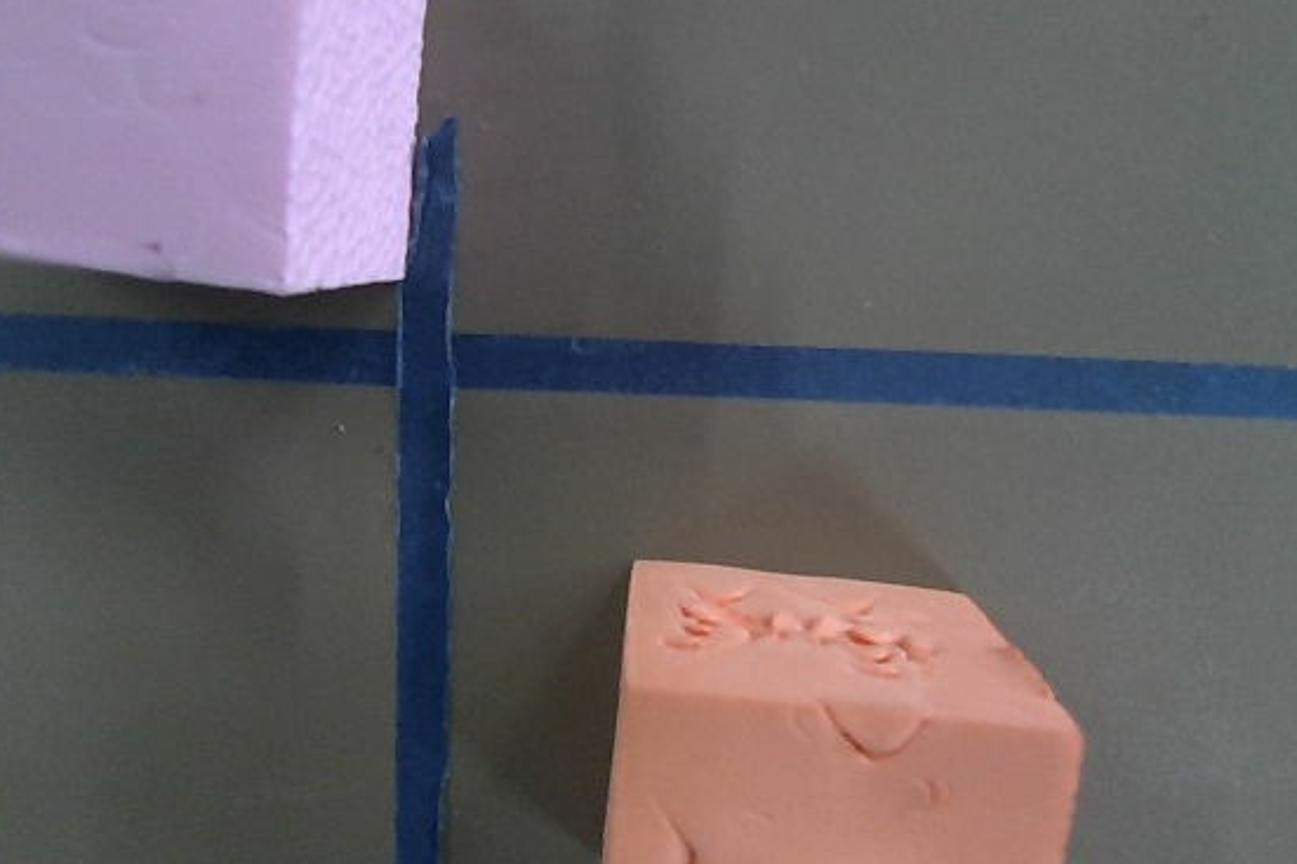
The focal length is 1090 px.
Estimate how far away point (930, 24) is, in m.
0.189
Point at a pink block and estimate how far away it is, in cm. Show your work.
Pixel: (846, 763)
Edge pixels: (615, 751), (1074, 798)
Span in pixels = √((1074 - 615)² + (798 - 751)²) = 461 px
Actual span ≈ 6.0 cm
Distance from the camera = focal length · actual span / span in pixels = 1090 · 6.0 / 461 = 14.2 cm
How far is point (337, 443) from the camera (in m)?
0.191
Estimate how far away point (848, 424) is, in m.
0.197
